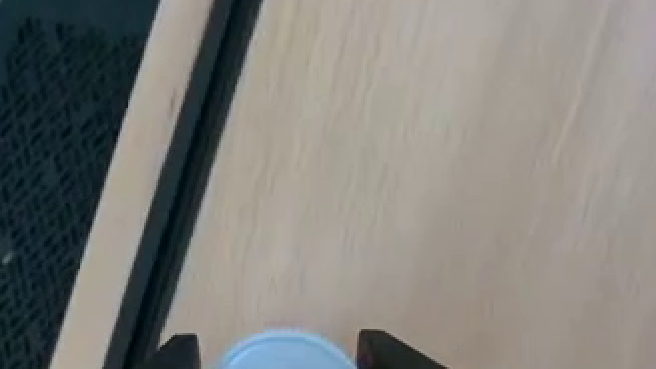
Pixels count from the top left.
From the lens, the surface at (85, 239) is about 48.7 cm away.
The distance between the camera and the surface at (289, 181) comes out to 16.5 cm.
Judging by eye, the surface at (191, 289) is 16.2 cm from the camera.
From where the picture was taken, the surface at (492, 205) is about 16.0 cm away.
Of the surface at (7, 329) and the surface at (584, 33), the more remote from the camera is the surface at (7, 329).
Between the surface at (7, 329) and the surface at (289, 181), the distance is 41.7 cm.
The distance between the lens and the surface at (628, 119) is 16.1 cm.
